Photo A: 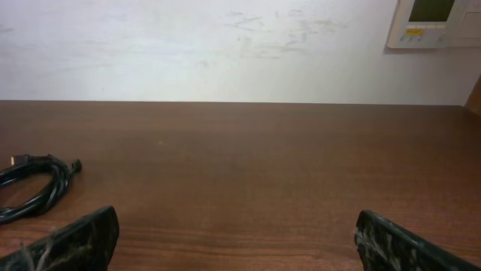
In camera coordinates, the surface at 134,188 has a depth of 35 cm.
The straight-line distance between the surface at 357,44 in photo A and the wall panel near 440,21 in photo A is 17 cm.
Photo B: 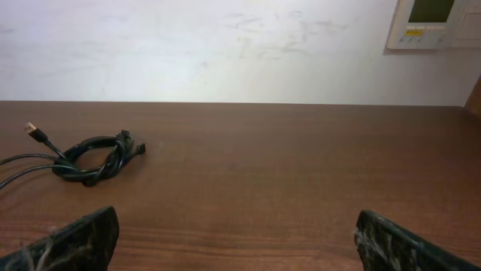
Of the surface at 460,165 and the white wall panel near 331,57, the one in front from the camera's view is the surface at 460,165.
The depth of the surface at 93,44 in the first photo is 56 cm.
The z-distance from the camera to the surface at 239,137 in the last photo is 48 cm.
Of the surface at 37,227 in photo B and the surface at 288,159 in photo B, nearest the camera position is the surface at 37,227 in photo B.
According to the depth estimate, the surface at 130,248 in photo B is 27 cm from the camera.
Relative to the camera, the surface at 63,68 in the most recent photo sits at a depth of 59 cm.
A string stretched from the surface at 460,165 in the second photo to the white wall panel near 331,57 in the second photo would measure 32 cm.
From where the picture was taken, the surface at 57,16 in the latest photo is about 54 cm away.
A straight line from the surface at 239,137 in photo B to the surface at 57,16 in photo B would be 49 cm long.
